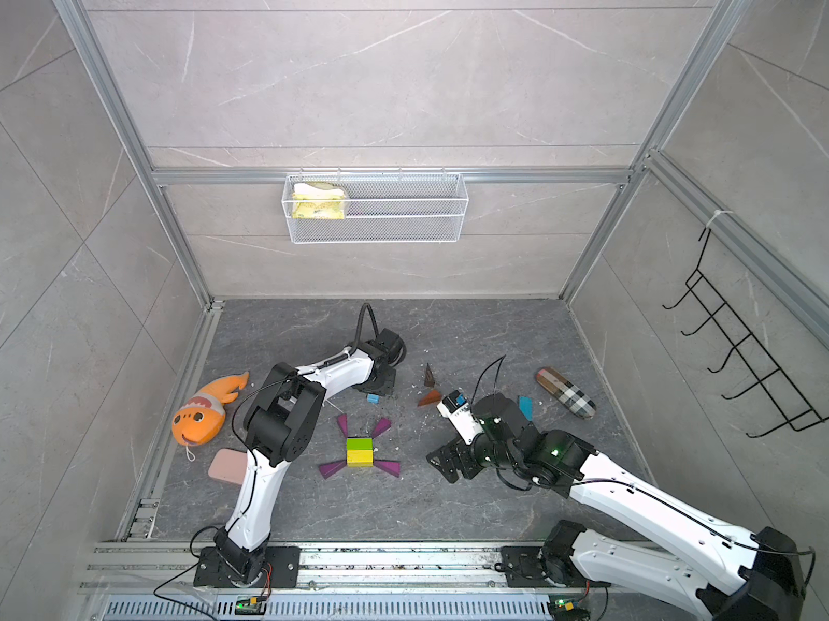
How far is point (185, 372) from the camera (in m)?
1.11
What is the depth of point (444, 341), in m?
1.12
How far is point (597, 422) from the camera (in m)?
0.95
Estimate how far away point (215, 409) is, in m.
0.89
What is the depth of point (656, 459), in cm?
91.8
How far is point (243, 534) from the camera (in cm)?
62.8
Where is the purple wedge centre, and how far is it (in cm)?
(394, 467), 86.5 cm
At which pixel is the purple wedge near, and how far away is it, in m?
(328, 469), 0.858 m
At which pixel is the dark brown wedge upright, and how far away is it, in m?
(429, 381), 1.004 m
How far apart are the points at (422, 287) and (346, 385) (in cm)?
65.2
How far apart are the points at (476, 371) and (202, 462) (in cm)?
73.8
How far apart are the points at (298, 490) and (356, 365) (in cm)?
36.2
